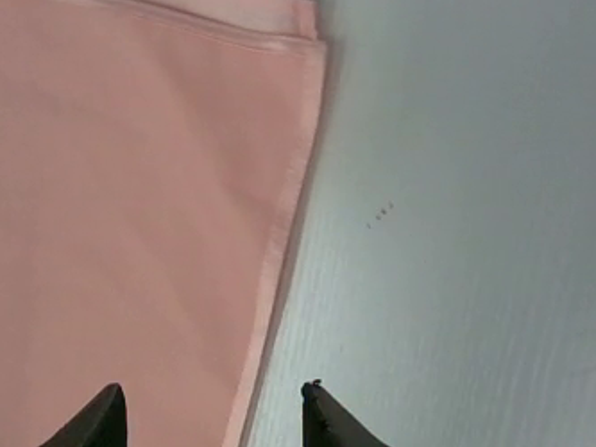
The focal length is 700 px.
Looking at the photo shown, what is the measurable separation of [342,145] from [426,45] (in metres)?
0.049

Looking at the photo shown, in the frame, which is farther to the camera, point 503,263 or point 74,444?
point 503,263

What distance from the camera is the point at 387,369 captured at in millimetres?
292

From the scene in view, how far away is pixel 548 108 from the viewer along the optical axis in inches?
10.50

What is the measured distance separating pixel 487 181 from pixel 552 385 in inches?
3.16

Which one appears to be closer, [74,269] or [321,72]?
[321,72]

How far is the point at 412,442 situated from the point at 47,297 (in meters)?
0.203

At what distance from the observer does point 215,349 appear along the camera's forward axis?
0.324 metres

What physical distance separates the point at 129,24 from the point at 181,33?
0.030 meters

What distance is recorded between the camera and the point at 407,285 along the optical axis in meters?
0.288

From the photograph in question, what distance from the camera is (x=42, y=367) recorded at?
0.367 meters

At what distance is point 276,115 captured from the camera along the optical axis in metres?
0.306

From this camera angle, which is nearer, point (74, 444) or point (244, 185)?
point (74, 444)

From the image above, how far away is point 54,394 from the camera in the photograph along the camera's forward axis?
1.195 ft

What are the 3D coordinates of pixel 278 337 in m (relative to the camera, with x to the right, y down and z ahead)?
(-0.009, 0.051, 0.311)

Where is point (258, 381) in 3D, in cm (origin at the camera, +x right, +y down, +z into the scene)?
(-1.8, 7.3, 31.5)

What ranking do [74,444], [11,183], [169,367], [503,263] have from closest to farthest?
[74,444] → [503,263] → [169,367] → [11,183]

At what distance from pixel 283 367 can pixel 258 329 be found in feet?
0.066

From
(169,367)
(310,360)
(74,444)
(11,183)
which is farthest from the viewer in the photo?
(11,183)

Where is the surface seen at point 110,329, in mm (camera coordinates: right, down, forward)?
(-96, 54, 347)

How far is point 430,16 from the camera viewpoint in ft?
0.924

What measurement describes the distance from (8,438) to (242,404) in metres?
0.160

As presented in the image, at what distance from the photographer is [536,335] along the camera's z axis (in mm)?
270
